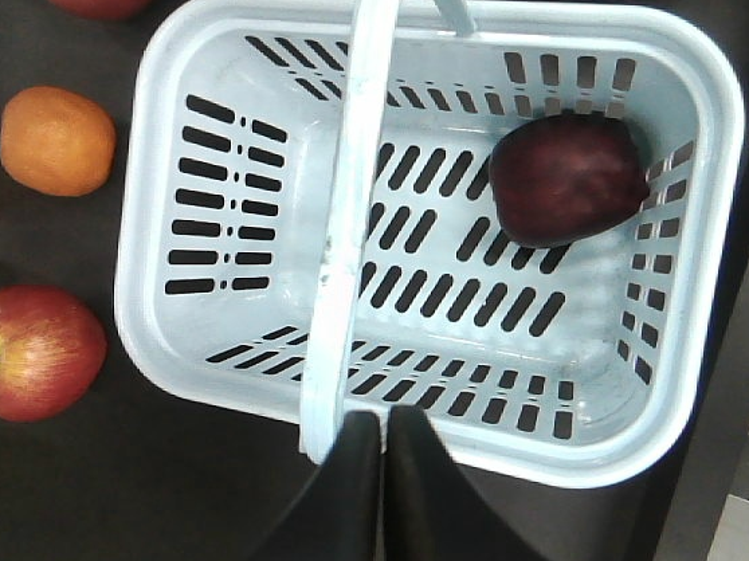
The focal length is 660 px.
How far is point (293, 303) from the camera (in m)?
0.454
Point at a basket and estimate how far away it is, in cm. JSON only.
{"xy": [271, 299], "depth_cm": 44.5}
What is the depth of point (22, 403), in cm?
44.3
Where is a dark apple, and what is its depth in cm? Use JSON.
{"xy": [567, 176], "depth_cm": 33.9}
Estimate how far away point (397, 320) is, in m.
0.440
